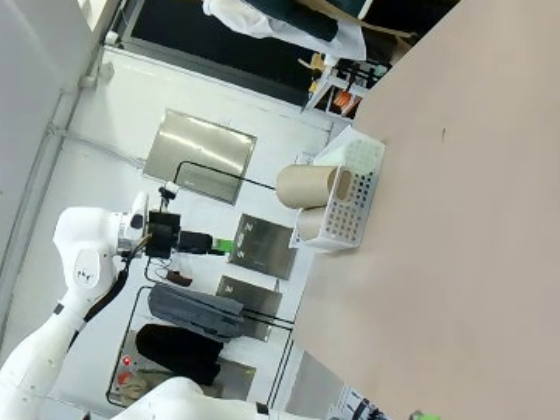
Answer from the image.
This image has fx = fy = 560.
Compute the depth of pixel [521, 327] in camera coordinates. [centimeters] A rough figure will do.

41 centimeters.

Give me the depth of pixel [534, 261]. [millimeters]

426 millimeters.

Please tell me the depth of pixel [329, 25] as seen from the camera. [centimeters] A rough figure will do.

231 centimeters.

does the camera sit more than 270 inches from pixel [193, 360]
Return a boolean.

False

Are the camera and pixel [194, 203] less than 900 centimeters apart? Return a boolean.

True

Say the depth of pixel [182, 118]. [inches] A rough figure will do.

169 inches.

